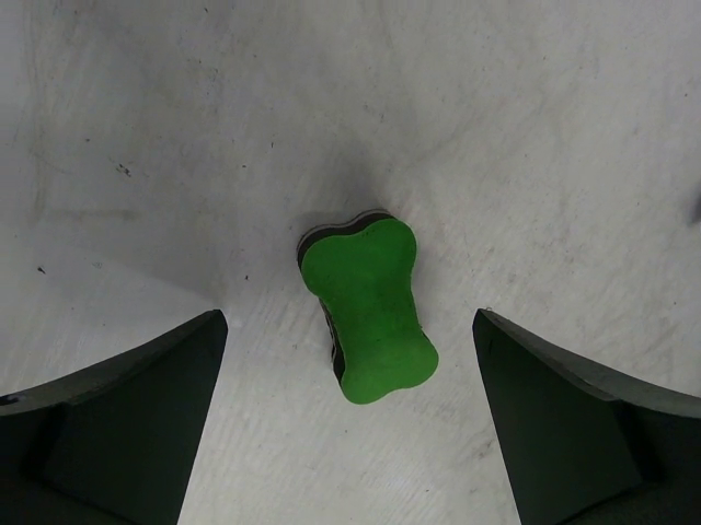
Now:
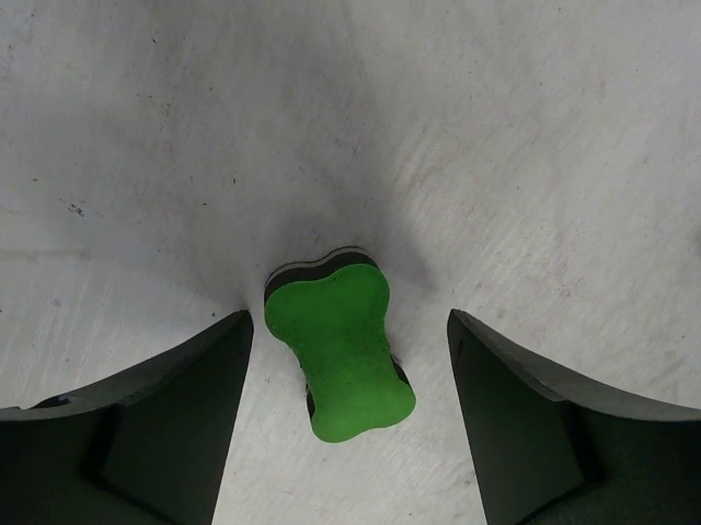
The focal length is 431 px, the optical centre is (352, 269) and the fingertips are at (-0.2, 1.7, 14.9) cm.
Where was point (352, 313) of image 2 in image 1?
[382, 268]
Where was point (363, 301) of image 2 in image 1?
[392, 256]
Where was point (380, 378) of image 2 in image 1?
[406, 335]
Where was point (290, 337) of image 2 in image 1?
[325, 292]
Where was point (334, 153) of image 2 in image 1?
[363, 119]
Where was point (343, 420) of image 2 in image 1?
[371, 379]
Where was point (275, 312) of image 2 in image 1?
[312, 267]
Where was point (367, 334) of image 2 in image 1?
[395, 289]
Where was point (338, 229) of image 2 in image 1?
[366, 192]
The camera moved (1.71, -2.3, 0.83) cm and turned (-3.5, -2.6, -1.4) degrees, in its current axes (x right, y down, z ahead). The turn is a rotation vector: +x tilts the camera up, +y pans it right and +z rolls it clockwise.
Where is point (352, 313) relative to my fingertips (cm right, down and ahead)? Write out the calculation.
Match in image 1: (382, 268)
Lens distortion: small
With the camera's turn undone = (382, 268) rotated by (3.5, 2.6, 1.4) degrees = (402, 243)
Shift in y = 243 - 313 = -70 px
Pixels from centre = 243 - 269 = -26 px
Depth = (focal length * move down - pixels from centre * move ahead) / shift = (431 * (-2.3) - (-26) * 0.83) / (-70) = (-991.3 - (-21.58)) / (-70) = -969.72 / (-70) = 13.9 cm
Right of the camera = (x - centre x) * depth / focal length = (352 - 352) * 13.9 / 431 = 0.0 cm
Down from the camera = (y - centre y) * depth / focal length = (313 - 269) * 13.9 / 431 = 1.4 cm
Offset = (right, down, depth) - fingertips = (0.0, 1.4, 13.9) - (-0.2, 1.7, 14.9) = (0.2, -0.3, -1.0) cm
Is that point where the fingertips would close? maybe
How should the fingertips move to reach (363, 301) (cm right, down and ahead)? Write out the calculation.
Match in image 1: (392, 256)
Lens distortion: small
With the camera's turn undone = (392, 256) rotated by (3.5, 2.6, 1.4) degrees = (413, 231)
Shift in y = 231 - 301 = -70 px
Pixels from centre = 231 - 269 = -38 px
Depth = (focal length * move down - pixels from centre * move ahead) / shift = (431 * (-2.3) - (-38) * 0.83) / (-70) = (-991.3 - (-31.54)) / (-70) = -959.76 / (-70) = 13.7 cm
Right of the camera = (x - centre x) * depth / focal length = (363 - 352) * 13.7 / 431 = 0.3 cm
Down from the camera = (y - centre y) * depth / focal length = (301 - 269) * 13.7 / 431 = 1.0 cm
Offset = (right, down, depth) - fingertips = (0.3, 1.0, 13.7) - (-0.2, 1.7, 14.9) = (0.5, -0.7, -1.2) cm
Is that point where the fingertips would close? maybe
